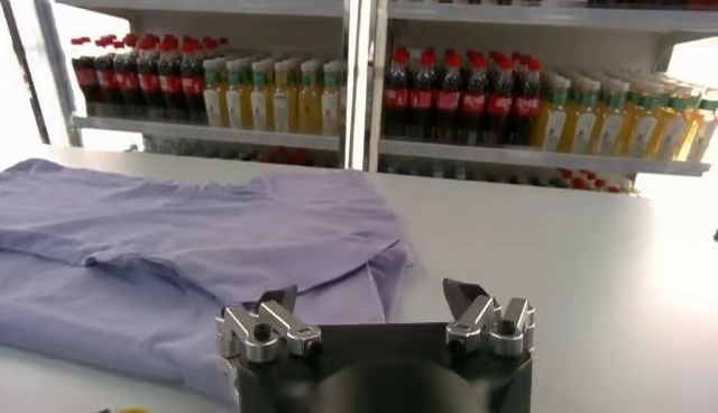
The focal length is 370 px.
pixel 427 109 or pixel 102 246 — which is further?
pixel 427 109

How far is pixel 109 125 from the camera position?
1175mm

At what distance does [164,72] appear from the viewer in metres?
1.102

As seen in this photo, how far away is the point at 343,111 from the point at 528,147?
1.718 feet

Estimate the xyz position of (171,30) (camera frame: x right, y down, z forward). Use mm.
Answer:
(-722, -676, 1388)

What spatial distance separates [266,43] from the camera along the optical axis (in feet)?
4.418

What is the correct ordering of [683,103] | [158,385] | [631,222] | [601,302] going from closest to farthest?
[158,385] → [601,302] → [631,222] → [683,103]

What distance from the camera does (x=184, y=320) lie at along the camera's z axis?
27.4 cm

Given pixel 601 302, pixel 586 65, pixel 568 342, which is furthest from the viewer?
pixel 586 65

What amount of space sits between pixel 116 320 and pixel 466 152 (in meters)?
0.930

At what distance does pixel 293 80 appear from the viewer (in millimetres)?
1091

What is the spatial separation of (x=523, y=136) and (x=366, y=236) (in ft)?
2.696

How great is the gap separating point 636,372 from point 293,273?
26.6cm

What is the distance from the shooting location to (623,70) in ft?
3.853

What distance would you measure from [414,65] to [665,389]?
0.946 m

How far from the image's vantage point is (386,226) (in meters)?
0.425

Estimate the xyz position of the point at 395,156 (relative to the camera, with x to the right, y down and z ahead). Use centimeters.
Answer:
(11.1, -18.6, 127.8)

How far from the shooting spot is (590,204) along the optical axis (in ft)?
1.673

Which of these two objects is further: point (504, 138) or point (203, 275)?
point (504, 138)

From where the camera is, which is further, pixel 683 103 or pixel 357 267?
pixel 683 103

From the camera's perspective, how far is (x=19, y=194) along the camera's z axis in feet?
1.513

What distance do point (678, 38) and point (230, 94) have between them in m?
1.390

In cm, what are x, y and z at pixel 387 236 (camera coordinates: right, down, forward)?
(2.6, 2.7, 40.0)
